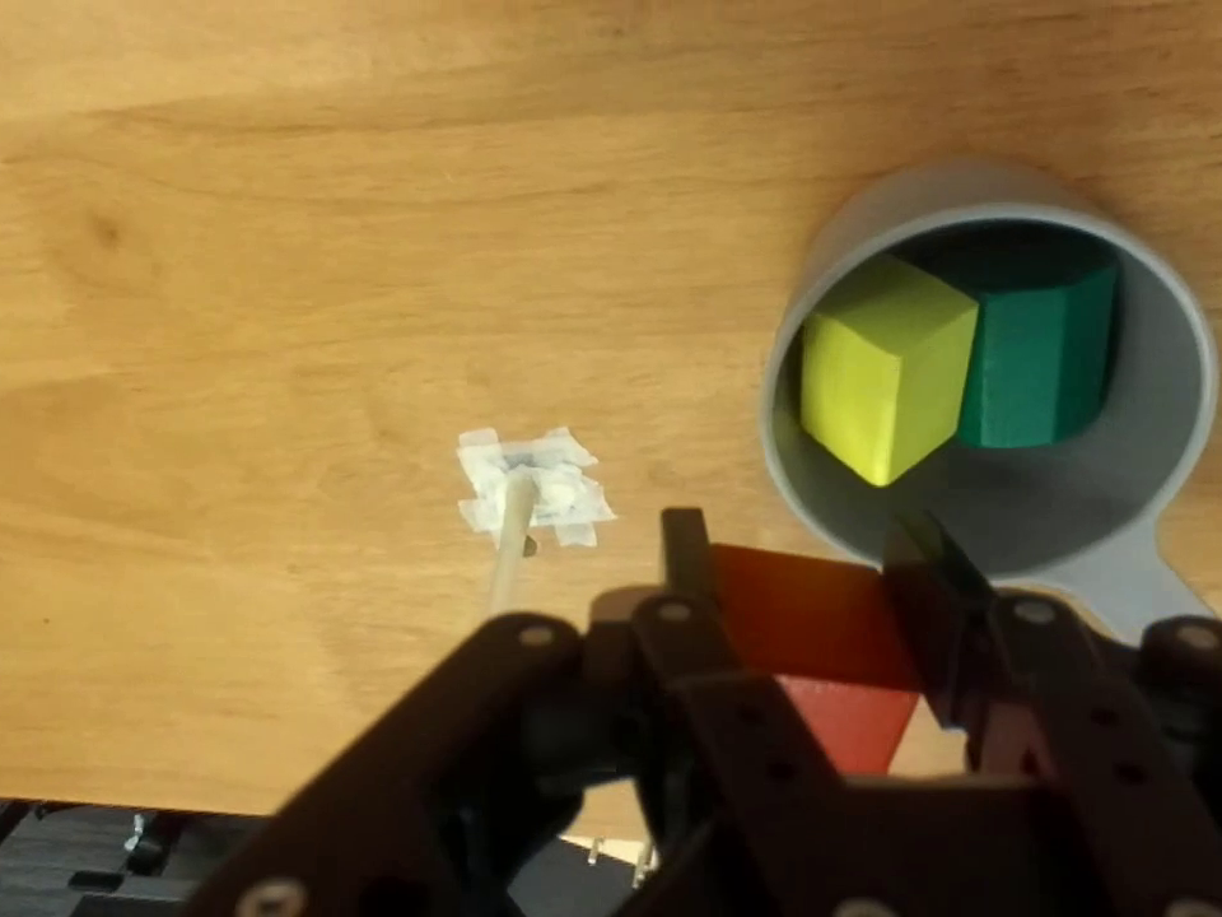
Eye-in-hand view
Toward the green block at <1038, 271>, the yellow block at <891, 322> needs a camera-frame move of 3.2 cm to the right, 1.2 cm up and 0.6 cm forward.
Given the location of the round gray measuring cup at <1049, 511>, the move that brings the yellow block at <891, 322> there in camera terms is 4.2 cm to the right, 3.9 cm down and 2.3 cm forward.
